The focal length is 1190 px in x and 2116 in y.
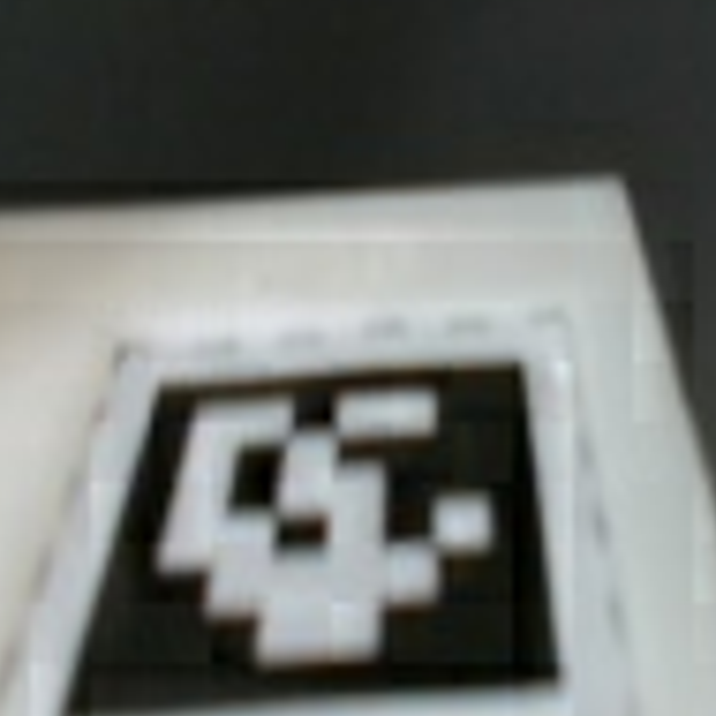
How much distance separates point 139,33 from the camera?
0.406 ft

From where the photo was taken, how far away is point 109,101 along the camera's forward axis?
0.410 ft

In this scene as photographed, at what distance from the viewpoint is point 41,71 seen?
0.12 metres

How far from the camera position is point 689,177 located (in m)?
0.13

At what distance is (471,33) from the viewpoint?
12.3 cm

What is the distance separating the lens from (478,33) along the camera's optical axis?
0.404 ft

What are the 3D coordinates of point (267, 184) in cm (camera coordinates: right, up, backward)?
(-0.9, 1.0, -12.7)

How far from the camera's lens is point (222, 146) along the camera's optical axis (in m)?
0.13

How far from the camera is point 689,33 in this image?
0.12 m

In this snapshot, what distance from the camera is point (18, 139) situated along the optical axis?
126 mm
